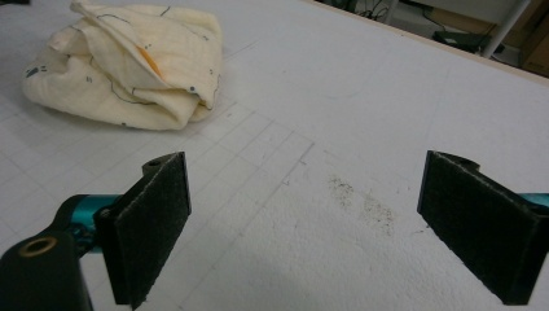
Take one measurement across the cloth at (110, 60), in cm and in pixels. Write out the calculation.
True size ≈ 13.8 cm
Endpoints: (41, 50), (220, 76)
Apparent size = √((220 − 41)² + (76 − 50)²) = 181 px
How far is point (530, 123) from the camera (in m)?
0.270
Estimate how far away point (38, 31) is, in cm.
29.4
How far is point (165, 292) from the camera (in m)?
0.140
